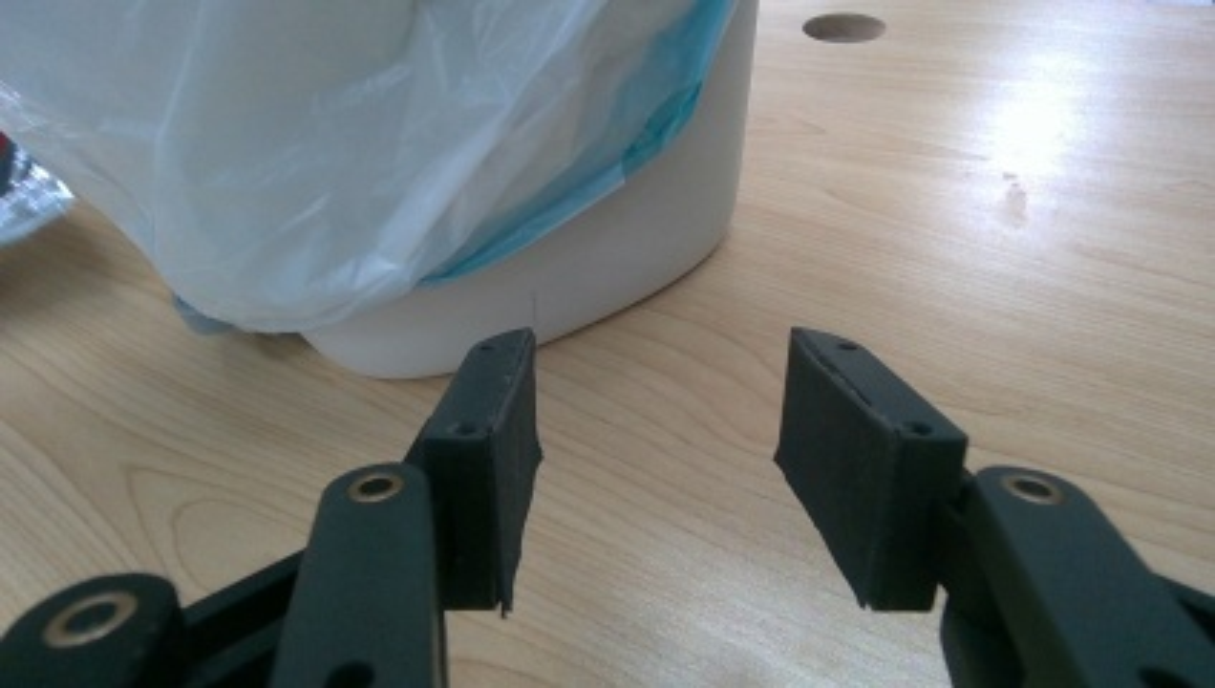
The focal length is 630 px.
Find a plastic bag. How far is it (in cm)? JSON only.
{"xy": [328, 150], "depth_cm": 13.6}
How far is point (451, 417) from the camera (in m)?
0.08
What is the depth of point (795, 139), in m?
0.30
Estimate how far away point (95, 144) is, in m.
0.13
